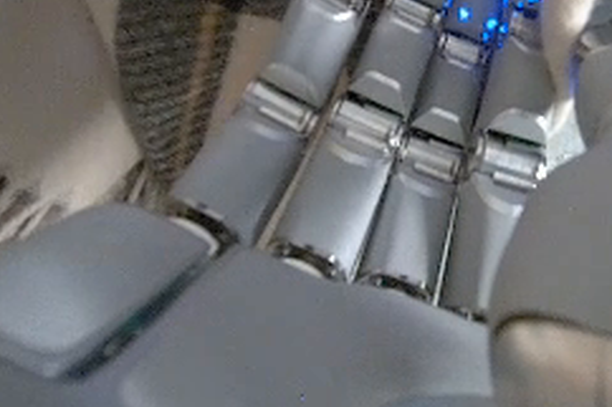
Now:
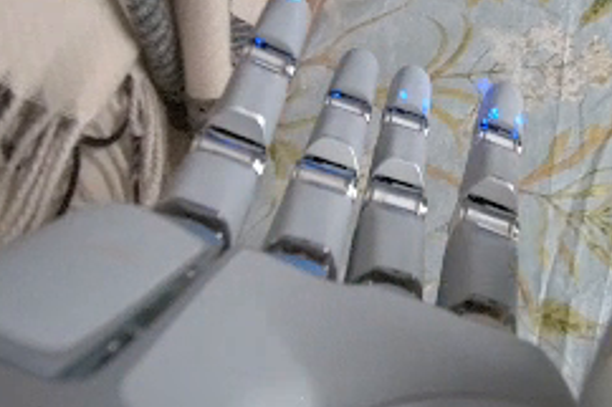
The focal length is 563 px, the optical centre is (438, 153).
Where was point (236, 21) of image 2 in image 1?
hidden
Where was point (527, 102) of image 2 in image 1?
hidden
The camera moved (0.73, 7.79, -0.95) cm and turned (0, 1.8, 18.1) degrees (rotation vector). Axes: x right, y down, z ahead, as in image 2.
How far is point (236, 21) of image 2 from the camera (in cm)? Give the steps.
Same point in image 1: hidden, so can't triangulate
Depth by eye ≈ 40.5 cm
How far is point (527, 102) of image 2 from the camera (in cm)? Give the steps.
Same point in image 1: hidden, so can't triangulate
Depth by eye ≈ 49.6 cm
